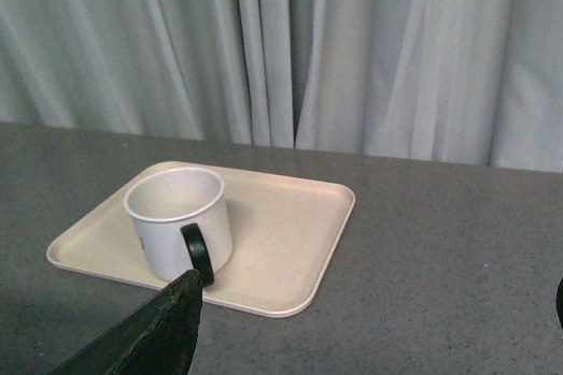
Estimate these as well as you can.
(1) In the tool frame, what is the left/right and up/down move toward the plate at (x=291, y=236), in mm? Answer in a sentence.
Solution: The sideways and vertical offset from the gripper's axis to the plate at (x=291, y=236) is 71 millimeters to the left and 228 millimeters down.
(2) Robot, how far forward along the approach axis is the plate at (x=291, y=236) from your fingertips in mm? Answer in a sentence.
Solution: Counting only the direction the gripper points, the plate at (x=291, y=236) is ahead of the jaw tips by 327 millimeters.
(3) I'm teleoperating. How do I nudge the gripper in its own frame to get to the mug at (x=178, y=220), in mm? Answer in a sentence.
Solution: Using the gripper's own axes, the move from the fingertips to the mug at (x=178, y=220) is 159 millimeters to the left, 149 millimeters down and 243 millimeters forward.
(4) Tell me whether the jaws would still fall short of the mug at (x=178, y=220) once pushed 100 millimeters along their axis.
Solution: yes
